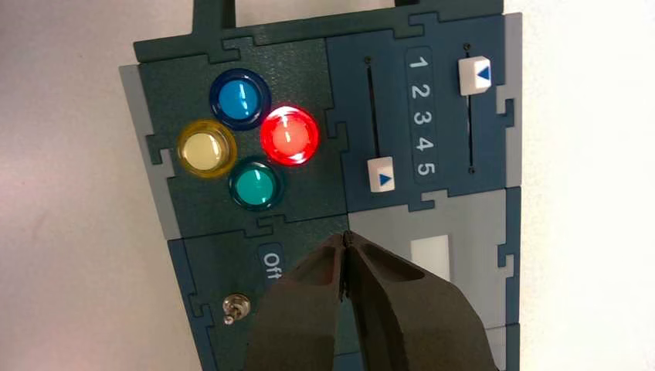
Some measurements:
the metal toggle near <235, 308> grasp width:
1.7 centimetres
